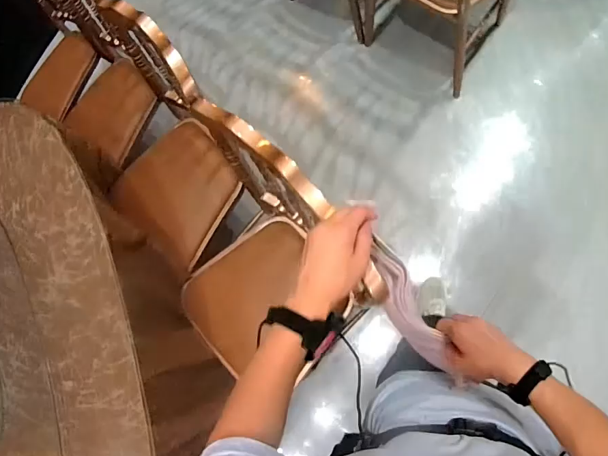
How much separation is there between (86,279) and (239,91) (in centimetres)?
103.0

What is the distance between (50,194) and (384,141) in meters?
1.107

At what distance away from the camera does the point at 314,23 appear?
5.158ft

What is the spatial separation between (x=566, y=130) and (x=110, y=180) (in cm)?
159.4

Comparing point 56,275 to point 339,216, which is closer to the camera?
point 339,216

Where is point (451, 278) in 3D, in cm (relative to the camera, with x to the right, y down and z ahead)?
(50.6, 18.0, 139.4)

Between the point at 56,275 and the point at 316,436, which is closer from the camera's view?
the point at 56,275

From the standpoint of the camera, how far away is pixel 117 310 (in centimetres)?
77.8

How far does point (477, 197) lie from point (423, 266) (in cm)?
31.2

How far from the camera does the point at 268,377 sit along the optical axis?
40.2 centimetres

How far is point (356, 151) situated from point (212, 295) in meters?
0.766

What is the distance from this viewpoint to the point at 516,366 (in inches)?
17.42

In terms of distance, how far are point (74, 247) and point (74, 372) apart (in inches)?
10.50

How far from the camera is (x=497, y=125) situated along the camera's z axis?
1.399m

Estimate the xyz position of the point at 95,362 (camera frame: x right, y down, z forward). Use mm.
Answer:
(-450, 276, 775)

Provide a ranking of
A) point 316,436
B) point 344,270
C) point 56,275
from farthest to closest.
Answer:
1. point 316,436
2. point 56,275
3. point 344,270

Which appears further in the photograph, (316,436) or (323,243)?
(316,436)

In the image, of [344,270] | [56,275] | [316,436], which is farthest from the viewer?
[316,436]

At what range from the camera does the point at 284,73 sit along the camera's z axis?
155.7 cm

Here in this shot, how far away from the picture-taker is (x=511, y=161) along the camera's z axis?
136.0cm

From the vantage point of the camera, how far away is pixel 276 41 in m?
1.582

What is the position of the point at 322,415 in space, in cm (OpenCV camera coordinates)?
(3.9, 66.5, 140.0)

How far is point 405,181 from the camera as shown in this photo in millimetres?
1438
